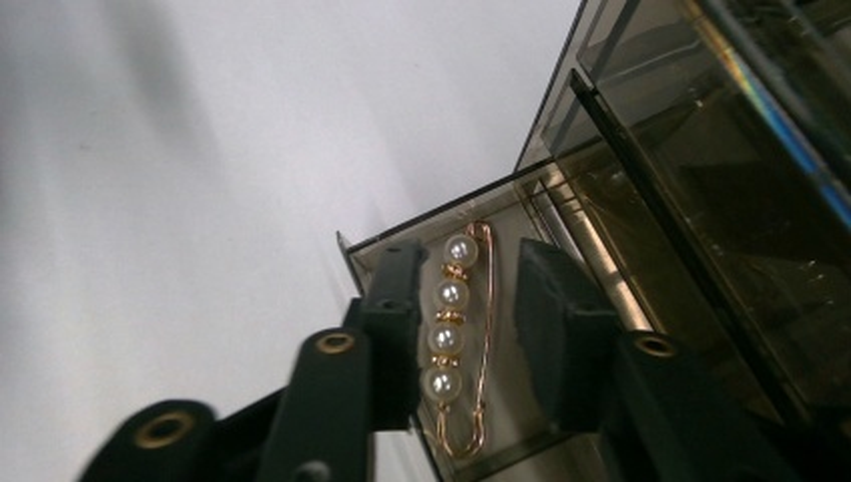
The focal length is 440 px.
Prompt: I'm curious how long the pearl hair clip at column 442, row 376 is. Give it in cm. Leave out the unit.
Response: 7.5

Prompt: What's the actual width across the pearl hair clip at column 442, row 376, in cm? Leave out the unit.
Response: 2.0

